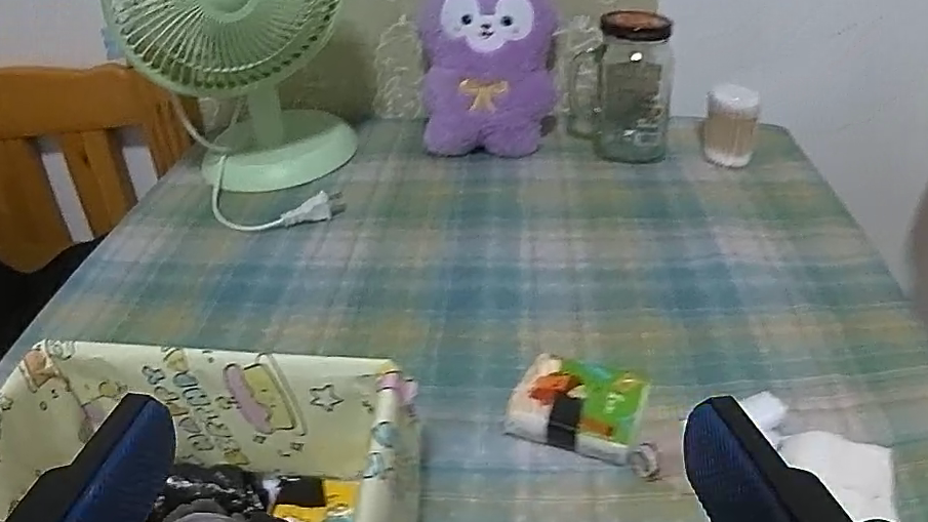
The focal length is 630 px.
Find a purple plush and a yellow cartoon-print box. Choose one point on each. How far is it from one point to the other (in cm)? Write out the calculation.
Purple plush: at (484, 51), depth ~ 59.5 cm
Yellow cartoon-print box: at (392, 503), depth ~ 21.7 cm
Difference across the image ~ 27.7 cm
Depth difference = 59.5 - 21.7 = 37.8 cm
Straight-line distance = sqrt(difference across the image**2 + depth difference**2) = sqrt(27.7**2 + 37.8**2) = 46.9 cm
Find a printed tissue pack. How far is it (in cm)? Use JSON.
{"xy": [576, 405], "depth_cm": 32.6}
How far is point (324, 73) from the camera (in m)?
0.731
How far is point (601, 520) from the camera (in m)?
0.287
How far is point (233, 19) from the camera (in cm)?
48.6
